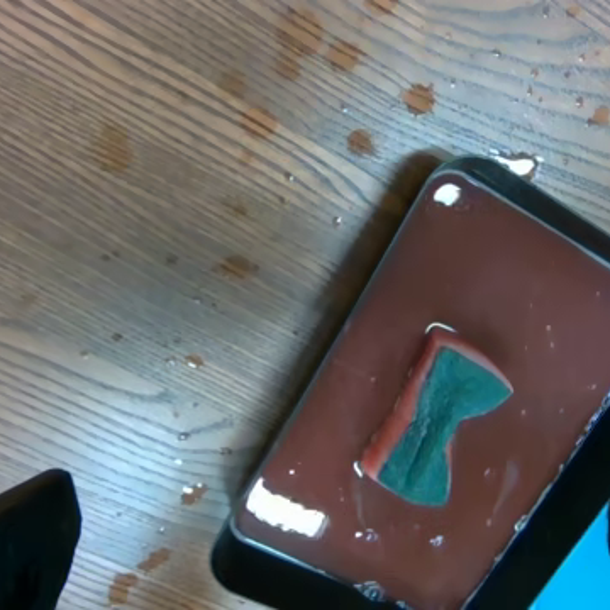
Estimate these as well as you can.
Input: Align with the sponge: left or right?
Output: right
Input: Find the offset of the black tray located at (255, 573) from the fingertip point, expressed in the gripper frame. In cm, please.
Output: left: 5.5, down: 21.7, forward: 15.4
Input: How far does the TCP still need to travel forward to reach the level of the sponge (cm)? Leave out the unit.
Output: 19.6
